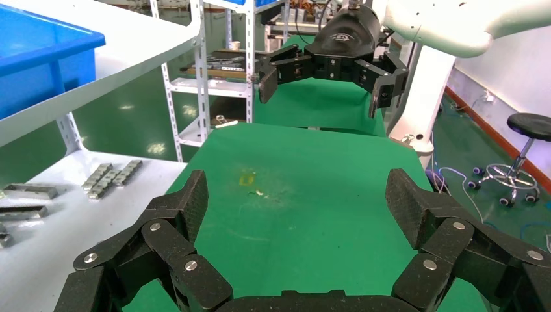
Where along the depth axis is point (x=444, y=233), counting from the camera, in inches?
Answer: 3.9 inches
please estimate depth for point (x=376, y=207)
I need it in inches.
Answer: 23.2 inches
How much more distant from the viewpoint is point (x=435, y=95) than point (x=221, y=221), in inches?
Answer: 39.6 inches
